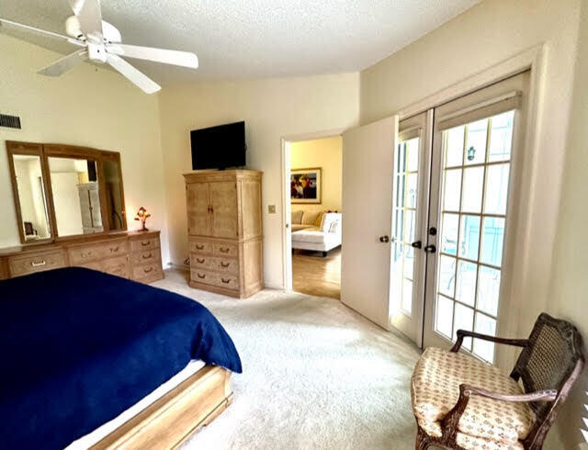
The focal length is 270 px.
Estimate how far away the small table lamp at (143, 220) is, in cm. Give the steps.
Edge pixels: (144, 207), (140, 229)
Actual size ≈ 35.7 cm
Apparent size = √((144 - 140)² + (229 - 207)²) = 22 px
Distance from the camera = focal length × actual size / apparent size = 270 × 35.7 / 22 = 438.1 cm
